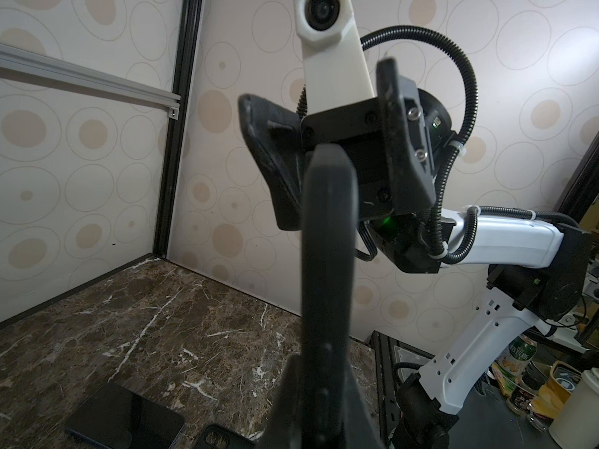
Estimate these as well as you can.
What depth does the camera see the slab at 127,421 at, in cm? 39.6 cm, roughly.
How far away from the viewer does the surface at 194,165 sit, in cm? Looks like 77.4 cm.
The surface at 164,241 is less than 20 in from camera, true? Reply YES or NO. NO.
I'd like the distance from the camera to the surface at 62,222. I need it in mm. It's 563 mm away.
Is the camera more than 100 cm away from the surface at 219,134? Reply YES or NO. NO.
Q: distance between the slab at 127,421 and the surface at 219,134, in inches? The distance is about 24.3 in.
